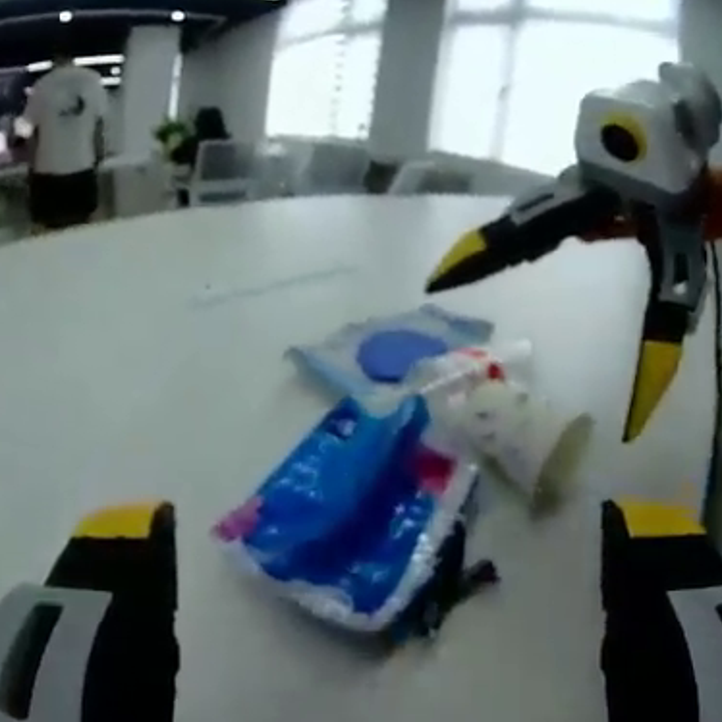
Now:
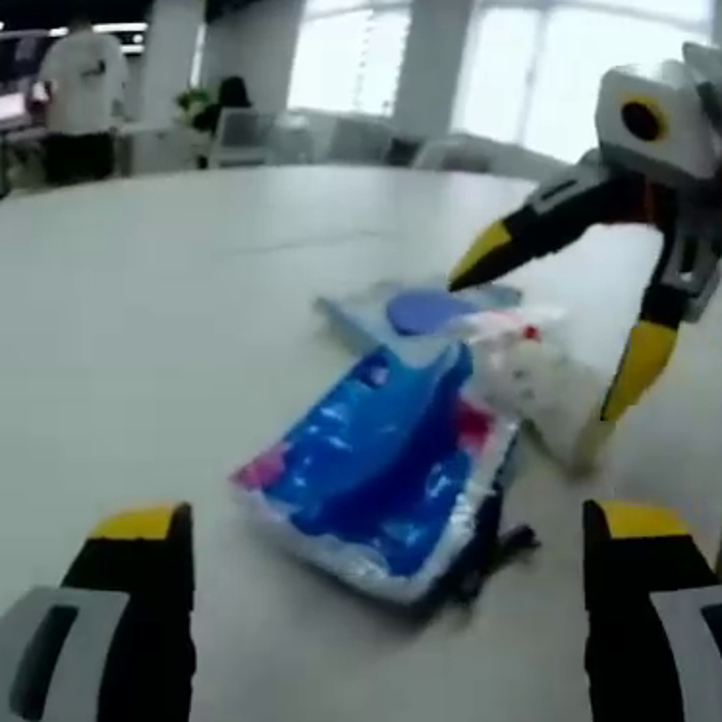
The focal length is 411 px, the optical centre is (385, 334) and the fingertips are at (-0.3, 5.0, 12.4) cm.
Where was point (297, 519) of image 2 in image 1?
[270, 567]
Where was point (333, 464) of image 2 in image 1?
[303, 512]
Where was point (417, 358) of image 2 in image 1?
[380, 410]
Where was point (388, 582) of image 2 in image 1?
[353, 617]
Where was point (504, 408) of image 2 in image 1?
[466, 450]
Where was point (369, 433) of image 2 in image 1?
[338, 482]
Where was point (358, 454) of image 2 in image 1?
[327, 502]
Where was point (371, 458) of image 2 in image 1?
[339, 505]
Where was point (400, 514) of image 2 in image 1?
[366, 555]
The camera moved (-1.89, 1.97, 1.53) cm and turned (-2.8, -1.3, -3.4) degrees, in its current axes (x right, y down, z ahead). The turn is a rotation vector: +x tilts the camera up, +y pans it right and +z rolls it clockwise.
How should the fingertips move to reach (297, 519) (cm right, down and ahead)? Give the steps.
In image 1: (270, 567)
Lens distortion: too large to triangulate
Depth by eye ≈ 14.1 cm
Right of the camera ≈ -3.3 cm
Down from the camera ≈ 7.0 cm
Offset = (right, down, depth) - fingertips = (-3.3, 7.0, 14.1) - (-0.3, 5.0, 12.4) = (-3.0, 2.0, 1.7) cm
Between the fingers? no
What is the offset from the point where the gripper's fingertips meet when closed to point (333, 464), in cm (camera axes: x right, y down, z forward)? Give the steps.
In image 1: (303, 512)
Lens distortion: too large to triangulate
Depth by eye ≈ 17.6 cm
Right of the camera ≈ -2.3 cm
Down from the camera ≈ 5.8 cm
Offset = (right, down, depth) - fingertips = (-2.3, 5.8, 17.6) - (-0.3, 5.0, 12.4) = (-2.0, 0.8, 5.2) cm
Between the fingers? no
